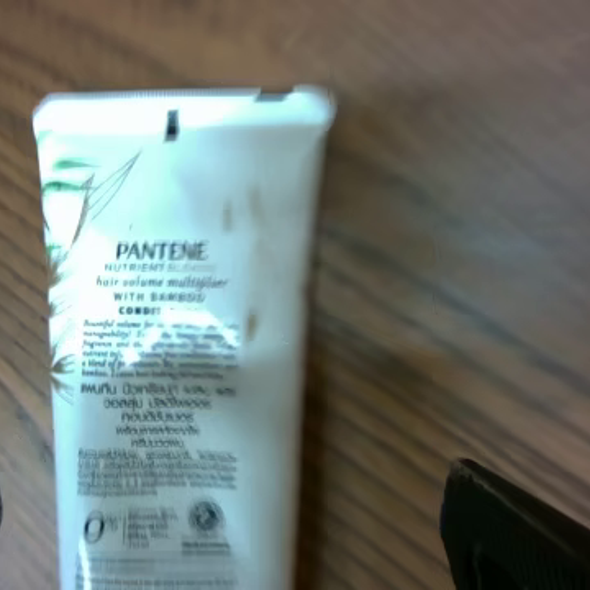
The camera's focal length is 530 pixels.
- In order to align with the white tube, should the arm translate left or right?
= left
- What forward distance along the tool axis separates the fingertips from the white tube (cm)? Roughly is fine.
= 2
